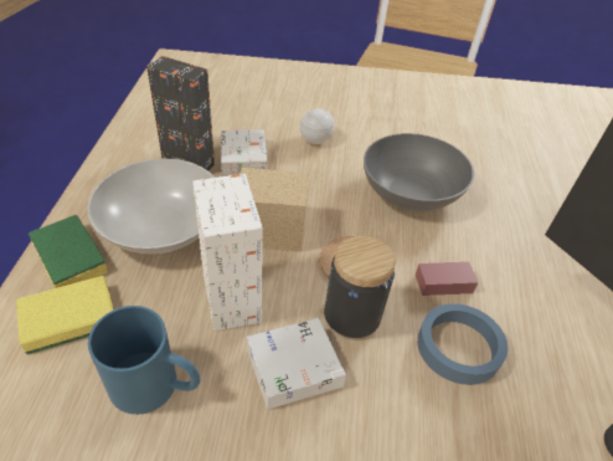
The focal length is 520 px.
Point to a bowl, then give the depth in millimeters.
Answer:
[417, 172], 865 millimeters

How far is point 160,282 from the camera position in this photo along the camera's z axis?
0.67 meters

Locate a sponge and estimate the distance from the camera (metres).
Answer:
(68, 252), 0.663 metres

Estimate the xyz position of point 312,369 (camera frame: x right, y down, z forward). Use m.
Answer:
(0.005, 0.153, 0.568)

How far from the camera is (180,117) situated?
2.515 feet

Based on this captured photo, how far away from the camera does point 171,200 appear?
30.64 inches

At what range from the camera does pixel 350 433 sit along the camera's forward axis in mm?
550

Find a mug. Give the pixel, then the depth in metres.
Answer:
(132,347), 0.578 metres

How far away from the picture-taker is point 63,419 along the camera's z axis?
530mm

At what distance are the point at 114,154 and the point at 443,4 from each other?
1.64 meters

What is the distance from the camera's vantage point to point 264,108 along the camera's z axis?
985 mm

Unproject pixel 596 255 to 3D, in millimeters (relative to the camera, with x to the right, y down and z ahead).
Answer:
(314, 28, 598)

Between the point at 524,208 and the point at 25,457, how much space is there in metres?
0.75

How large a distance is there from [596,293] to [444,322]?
0.21m

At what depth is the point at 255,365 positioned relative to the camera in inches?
22.77

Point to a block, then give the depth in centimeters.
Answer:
(446,278), 68.4 centimeters

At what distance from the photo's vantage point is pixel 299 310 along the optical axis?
0.66 m
